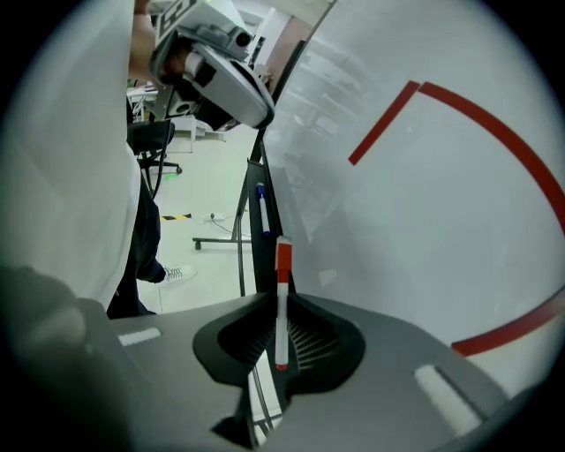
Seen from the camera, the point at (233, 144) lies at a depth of 157.9 cm.
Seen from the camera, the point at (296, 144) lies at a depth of 18.2 cm.
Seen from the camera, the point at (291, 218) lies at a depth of 17.8 cm.
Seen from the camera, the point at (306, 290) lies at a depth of 13.3 cm.
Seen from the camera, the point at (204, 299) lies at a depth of 69.7 cm.
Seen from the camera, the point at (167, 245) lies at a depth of 74.9 cm.
